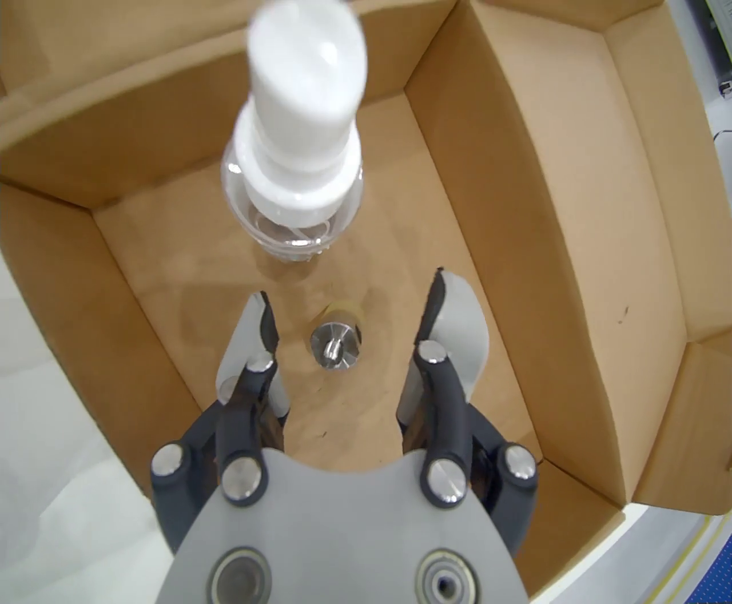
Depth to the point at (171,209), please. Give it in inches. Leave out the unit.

5.9

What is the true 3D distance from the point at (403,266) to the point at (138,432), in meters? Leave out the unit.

0.160

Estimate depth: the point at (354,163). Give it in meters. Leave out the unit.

0.060

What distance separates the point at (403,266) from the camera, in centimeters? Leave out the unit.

18.3

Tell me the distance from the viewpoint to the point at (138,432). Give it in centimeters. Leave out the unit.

10.6

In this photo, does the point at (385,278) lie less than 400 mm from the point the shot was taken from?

yes

